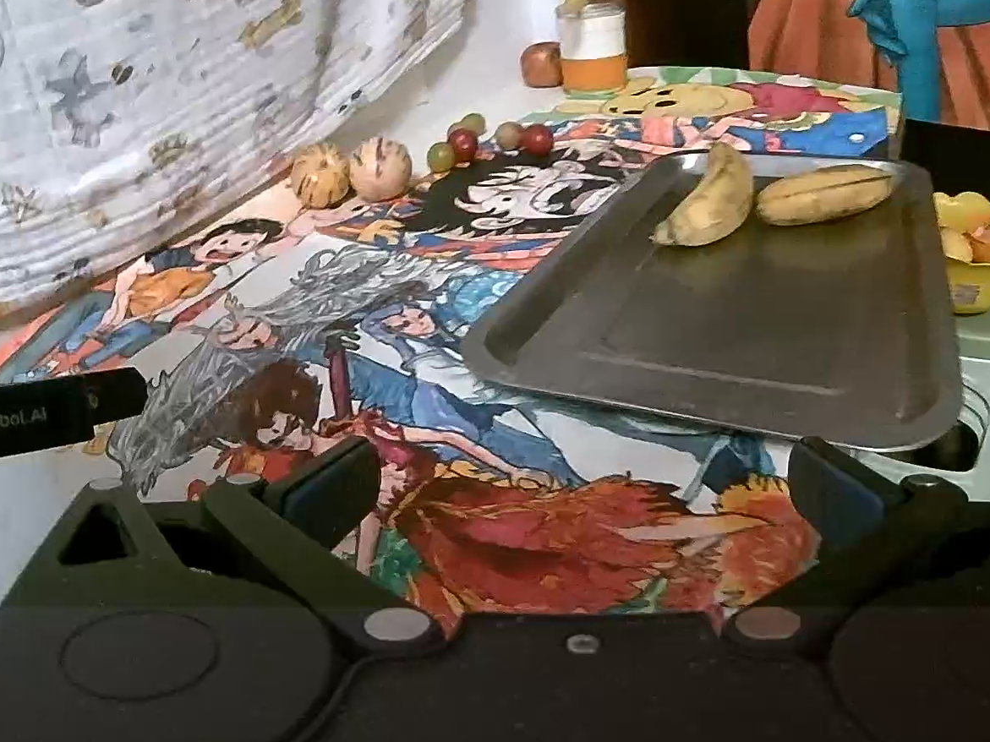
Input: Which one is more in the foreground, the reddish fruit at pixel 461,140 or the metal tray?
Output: the metal tray
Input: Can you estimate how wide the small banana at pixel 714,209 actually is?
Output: approximately 3 centimeters
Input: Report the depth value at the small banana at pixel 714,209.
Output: approximately 35 centimeters
